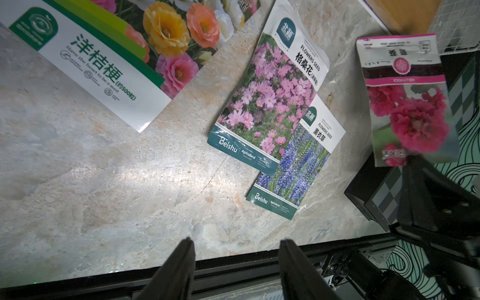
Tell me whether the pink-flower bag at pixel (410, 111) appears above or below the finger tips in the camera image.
above
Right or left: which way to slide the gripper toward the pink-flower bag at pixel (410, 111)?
right
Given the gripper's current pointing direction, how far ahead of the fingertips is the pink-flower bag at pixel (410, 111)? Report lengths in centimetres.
approximately 16.5cm
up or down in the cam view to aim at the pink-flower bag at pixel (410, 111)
up
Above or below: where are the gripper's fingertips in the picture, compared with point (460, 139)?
below
